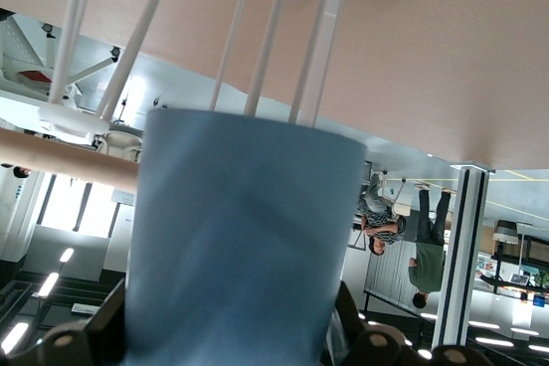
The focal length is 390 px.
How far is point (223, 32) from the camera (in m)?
0.397
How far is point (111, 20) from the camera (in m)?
0.430
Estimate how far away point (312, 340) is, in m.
0.131
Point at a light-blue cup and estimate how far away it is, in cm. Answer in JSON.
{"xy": [245, 242], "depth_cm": 12.3}
